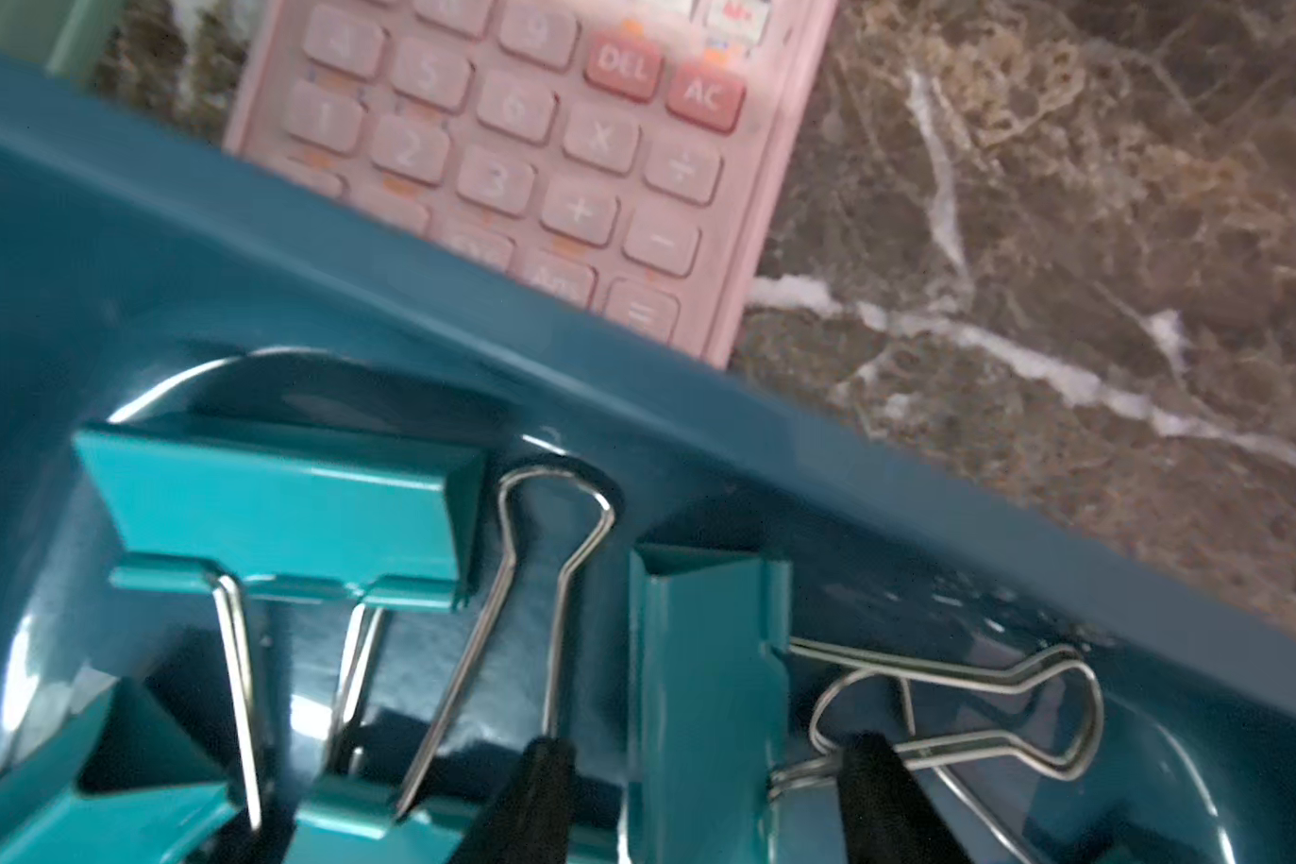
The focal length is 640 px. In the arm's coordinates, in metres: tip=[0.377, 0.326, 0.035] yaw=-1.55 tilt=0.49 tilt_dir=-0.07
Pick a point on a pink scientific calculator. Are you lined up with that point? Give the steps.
Pink scientific calculator: at (537, 51)
Going straight down, the gripper lands at: (700, 775)
Offset right in the picture ≈ -0.026 m
Offset up in the picture ≈ 0.100 m
Picture right, in the arm's axes = (cos(yaw), sin(yaw)) = (cos(-1.55), sin(-1.55)) = (0.021, -1.000)
Picture up, in the arm's axes = (-sin(yaw), cos(yaw)) = (1.000, 0.021)
Move = offset right × picture right + offset up × picture up = -0.026 × (0.021, -1.000) + 0.100 × (1.000, 0.021) = (0.099, 0.028) m
Target = tip + move = (0.377, 0.326) + (0.099, 0.028) = (0.476, 0.354) m
Distance to move = √(0.099² + 0.028²) = 0.103 m
Lined up (within 0.02 m)? 0.103 ≥ 0.02, so no
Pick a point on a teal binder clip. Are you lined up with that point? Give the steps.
Teal binder clip: at (91, 819)
Going straight down, the gripper lands at: (700, 775)
Offset right in the picture ≈ -0.089 m
Offset up in the picture ≈ -0.005 m
Picture right, in the arm's axes = (cos(yaw), sin(yaw)) = (cos(-1.55), sin(-1.55)) = (0.021, -1.000)
Picture up, in the arm's axes = (-sin(yaw), cos(yaw)) = (1.000, 0.021)
Move = offset right × picture right + offset up × picture up = -0.089 × (0.021, -1.000) + (-0.005) × (1.000, 0.021) = (-0.007, 0.089) m
Target = tip + move = (0.377, 0.326) + (-0.007, 0.089) = (0.370, 0.415) m
Distance to move = √((-0.007)² + 0.089²) = 0.089 m
Lined up (within 0.02 m)? 0.089 ≥ 0.02, so no
